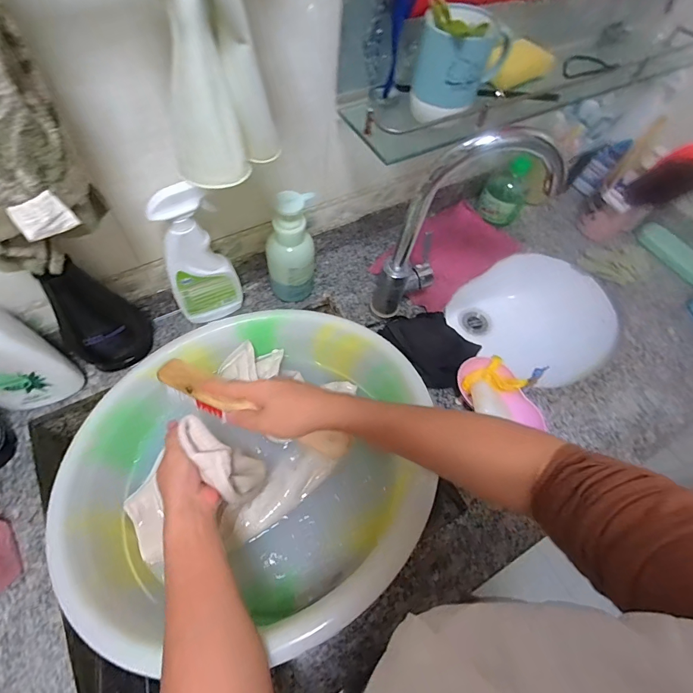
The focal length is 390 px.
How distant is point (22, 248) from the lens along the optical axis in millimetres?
334

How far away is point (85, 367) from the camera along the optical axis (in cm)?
57.4

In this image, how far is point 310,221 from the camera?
639 millimetres

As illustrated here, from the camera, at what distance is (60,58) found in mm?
317

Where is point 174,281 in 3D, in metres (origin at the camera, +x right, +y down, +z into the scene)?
(-0.247, -0.094, 0.535)

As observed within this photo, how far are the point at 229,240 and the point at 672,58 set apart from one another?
79.7 cm

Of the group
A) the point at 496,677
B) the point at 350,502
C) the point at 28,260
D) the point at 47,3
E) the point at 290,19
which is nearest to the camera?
the point at 496,677

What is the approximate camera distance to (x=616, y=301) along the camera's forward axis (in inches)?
30.14

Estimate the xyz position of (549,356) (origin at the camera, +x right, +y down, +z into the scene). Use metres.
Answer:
(0.439, 0.019, 0.873)

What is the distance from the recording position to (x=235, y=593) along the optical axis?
1.157 ft

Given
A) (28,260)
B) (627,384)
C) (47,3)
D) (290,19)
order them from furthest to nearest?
(627,384)
(290,19)
(28,260)
(47,3)

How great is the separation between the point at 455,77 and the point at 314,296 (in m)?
0.380

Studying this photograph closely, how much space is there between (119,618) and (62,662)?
4.06 inches

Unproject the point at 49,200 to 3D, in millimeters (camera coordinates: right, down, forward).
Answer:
(-239, -118, 292)

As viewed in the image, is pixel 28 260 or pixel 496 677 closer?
pixel 496 677

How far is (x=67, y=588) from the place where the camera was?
0.397 metres

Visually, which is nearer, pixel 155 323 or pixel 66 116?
pixel 66 116

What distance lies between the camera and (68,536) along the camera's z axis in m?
0.435

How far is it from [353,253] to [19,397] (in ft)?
1.896

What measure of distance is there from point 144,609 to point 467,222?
0.820 m

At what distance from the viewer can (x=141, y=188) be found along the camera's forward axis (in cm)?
44.5

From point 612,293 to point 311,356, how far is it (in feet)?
1.955
